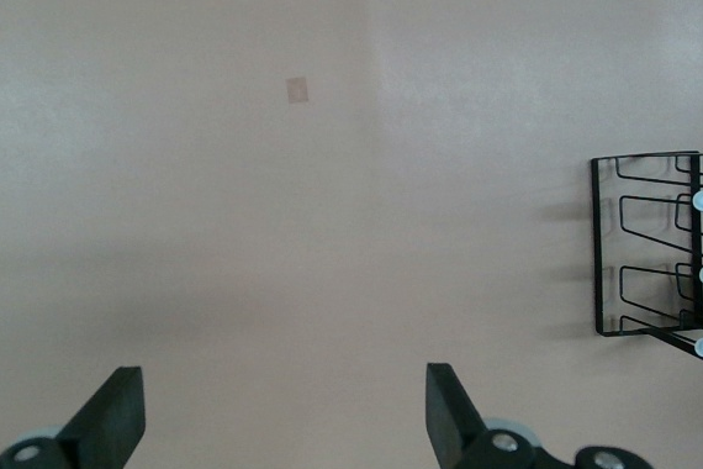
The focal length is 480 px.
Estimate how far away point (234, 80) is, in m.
0.573
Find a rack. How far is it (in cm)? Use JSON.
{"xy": [649, 194], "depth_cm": 59.5}
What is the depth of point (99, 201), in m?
0.578
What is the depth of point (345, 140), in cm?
58.2
